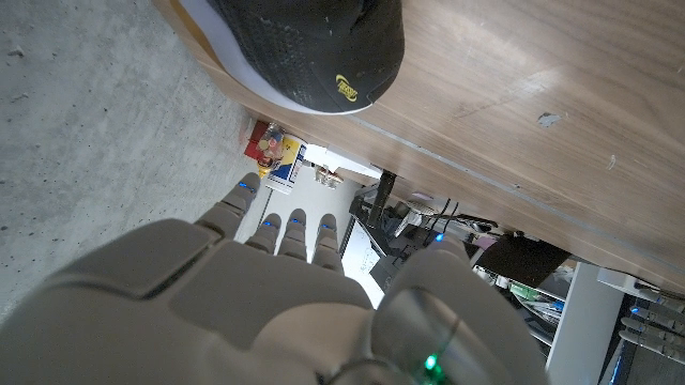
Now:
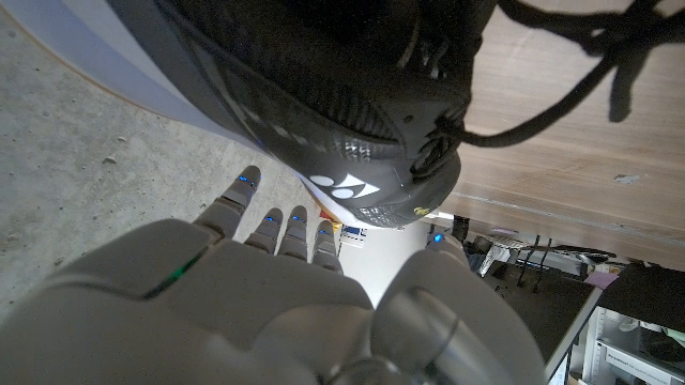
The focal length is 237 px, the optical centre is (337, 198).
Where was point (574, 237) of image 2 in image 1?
[475, 201]
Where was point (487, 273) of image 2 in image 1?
[401, 234]
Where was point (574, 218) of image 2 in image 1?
[484, 177]
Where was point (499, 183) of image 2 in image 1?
[433, 120]
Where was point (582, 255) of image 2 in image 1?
[475, 223]
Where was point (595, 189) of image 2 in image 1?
[516, 135]
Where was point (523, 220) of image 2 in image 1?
[441, 178]
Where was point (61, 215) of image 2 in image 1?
out of view
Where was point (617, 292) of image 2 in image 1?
[492, 253]
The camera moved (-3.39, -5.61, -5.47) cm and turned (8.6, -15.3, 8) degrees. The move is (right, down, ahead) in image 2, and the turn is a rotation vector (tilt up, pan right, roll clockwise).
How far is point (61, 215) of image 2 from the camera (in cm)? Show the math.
Match in image 1: out of view, so can't triangulate
Depth by eye ≈ 19.7 cm
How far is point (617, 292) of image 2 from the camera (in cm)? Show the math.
Match in image 1: (492, 253)
Lens distortion: small, but non-square pixels can throw off triangulation
Depth by eye ≈ 83.6 cm
